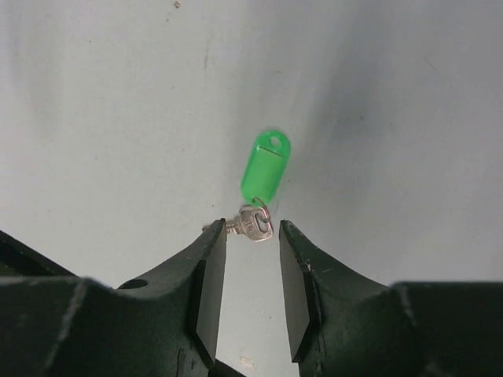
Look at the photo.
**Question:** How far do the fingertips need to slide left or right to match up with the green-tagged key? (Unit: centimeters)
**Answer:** 1.0cm to the right

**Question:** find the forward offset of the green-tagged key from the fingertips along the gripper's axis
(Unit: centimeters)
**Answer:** 5.1cm

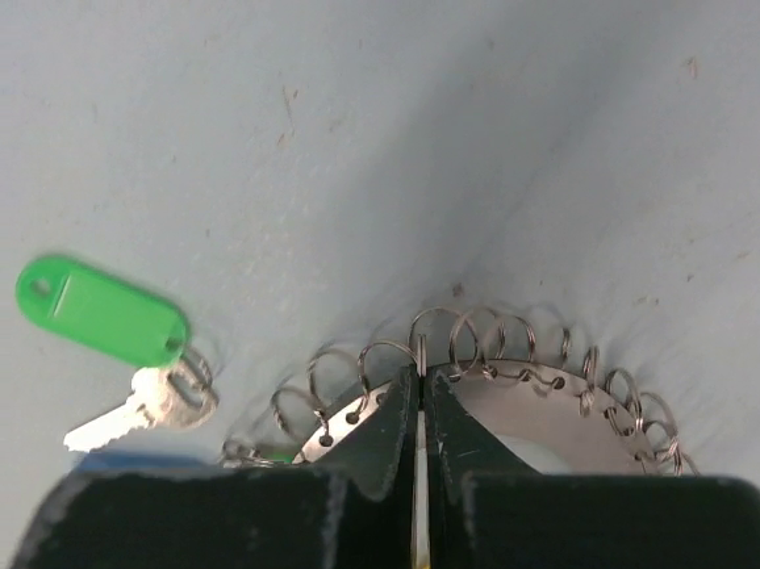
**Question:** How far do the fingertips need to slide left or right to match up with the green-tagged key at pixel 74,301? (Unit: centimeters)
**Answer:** 10.1cm to the left

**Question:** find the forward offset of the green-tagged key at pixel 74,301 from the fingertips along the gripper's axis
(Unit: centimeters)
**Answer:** 1.6cm

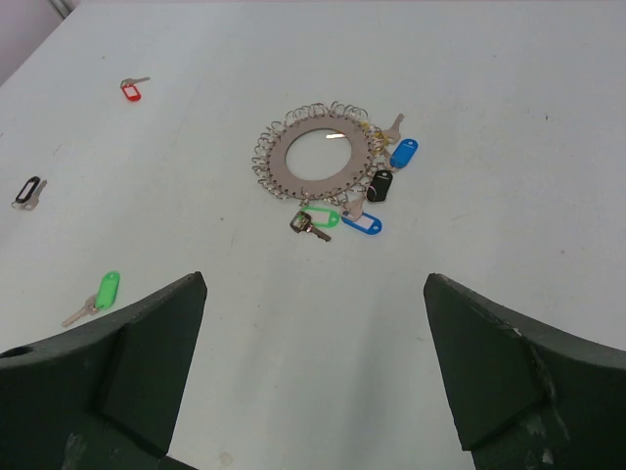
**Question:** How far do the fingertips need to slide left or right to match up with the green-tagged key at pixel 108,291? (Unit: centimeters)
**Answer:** 24.4cm to the left

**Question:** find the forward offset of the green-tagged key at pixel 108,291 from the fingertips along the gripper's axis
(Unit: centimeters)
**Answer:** 15.0cm

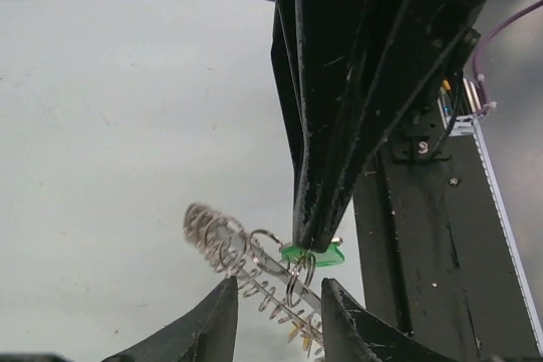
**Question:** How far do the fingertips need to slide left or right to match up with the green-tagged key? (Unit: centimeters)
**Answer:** 0.6cm to the right

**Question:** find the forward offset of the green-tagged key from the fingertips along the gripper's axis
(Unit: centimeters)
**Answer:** 1.3cm

